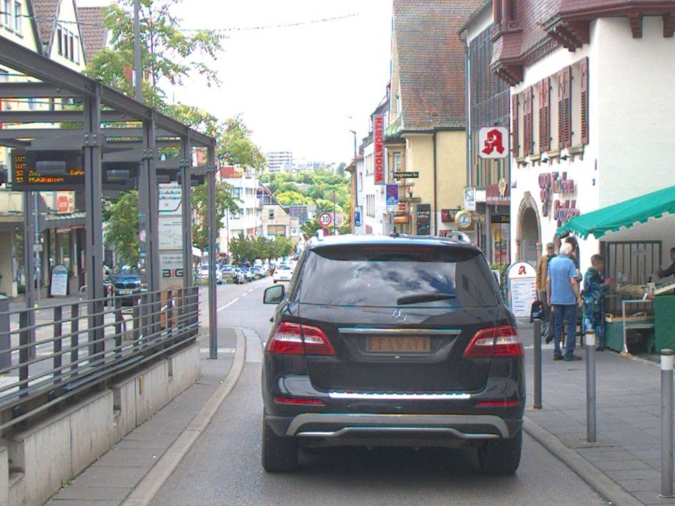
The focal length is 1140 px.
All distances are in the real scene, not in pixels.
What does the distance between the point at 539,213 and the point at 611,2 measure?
22.4 feet

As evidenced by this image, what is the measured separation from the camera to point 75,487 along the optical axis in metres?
7.67

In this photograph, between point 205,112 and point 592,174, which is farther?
point 205,112

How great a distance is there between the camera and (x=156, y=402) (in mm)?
11283

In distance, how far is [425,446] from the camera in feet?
26.1

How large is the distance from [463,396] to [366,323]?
2.62ft

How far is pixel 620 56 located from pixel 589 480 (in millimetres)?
13437

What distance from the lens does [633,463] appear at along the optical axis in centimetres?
878

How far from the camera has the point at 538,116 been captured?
2656 cm

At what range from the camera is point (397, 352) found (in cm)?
759

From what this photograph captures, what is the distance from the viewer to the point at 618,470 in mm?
8431

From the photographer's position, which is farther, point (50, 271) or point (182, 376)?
point (50, 271)

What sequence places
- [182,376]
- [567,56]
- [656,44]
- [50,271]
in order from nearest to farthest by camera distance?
1. [182,376]
2. [656,44]
3. [567,56]
4. [50,271]

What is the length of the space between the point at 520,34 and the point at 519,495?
2079 centimetres

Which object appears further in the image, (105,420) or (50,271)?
(50,271)

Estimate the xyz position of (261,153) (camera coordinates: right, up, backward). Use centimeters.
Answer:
(-140, 175, -2117)

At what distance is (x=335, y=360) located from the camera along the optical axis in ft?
25.3

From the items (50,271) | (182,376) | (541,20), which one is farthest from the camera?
(50,271)

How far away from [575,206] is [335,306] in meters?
14.9

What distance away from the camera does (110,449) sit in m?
9.07

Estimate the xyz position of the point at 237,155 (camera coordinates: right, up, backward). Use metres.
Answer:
(-1.87, 1.73, -21.31)

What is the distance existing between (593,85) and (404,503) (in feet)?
48.5

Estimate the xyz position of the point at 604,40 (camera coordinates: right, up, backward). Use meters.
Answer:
(4.75, 3.59, -20.28)
